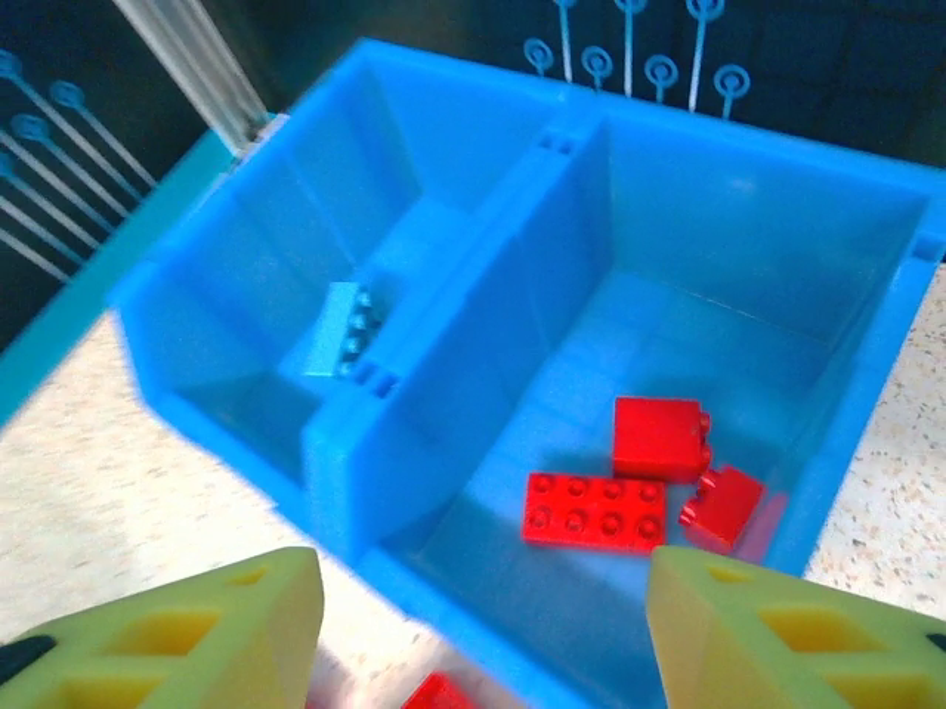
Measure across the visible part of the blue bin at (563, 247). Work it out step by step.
True span ≈ 24.3 cm
Edges: (356, 571), (691, 115)
Apparent span = √((691 - 356)² + (571 - 115)²) = 566 px
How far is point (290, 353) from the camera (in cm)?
37.4
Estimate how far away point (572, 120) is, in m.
0.264
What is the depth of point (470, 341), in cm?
24.9
